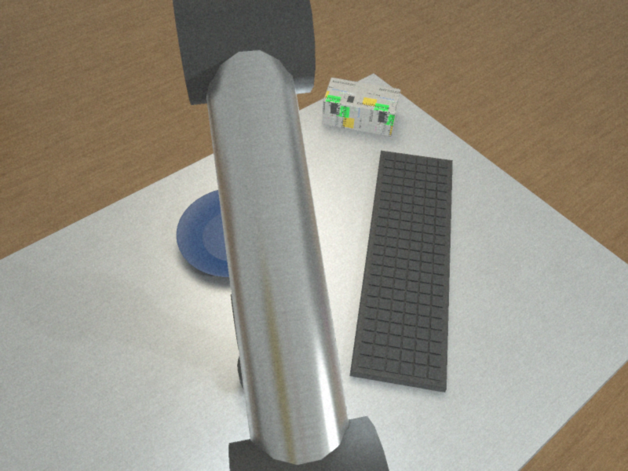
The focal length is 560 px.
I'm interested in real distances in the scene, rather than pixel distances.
<question>Distance, the spot at pixel 194,265 to the spot at pixel 382,281? A rough figure will do.</question>
<answer>It comes to 11 in.</answer>
<question>depth from camera for the spot at pixel 275,2
A rough figure will do.</question>
<answer>About 11 in from the camera.</answer>
<question>Say the depth of the keyboard at 407,275. A rough figure will do.</question>
<answer>I'd estimate 33 in.</answer>
<question>Please determine whether the box at 360,107 is closer to the camera than the spot at pixel 194,265. Return a boolean.</question>
<answer>false</answer>
<question>Distance, the box at 360,107 to the keyboard at 407,275? A rough figure will do.</question>
<answer>They're about 13 in apart.</answer>
<question>The spot at pixel 159,78 to the spot at pixel 422,101, how far? A rough figure will do.</question>
<answer>I get 43 in.</answer>
<question>Given the spot at pixel 382,281 and the spot at pixel 491,20, return the one farther from the camera.</question>
<answer>Probably the spot at pixel 491,20.</answer>
<question>Depth of the spot at pixel 159,78 from the viewer? A rough figure will do.</question>
<answer>Looks like 91 in.</answer>
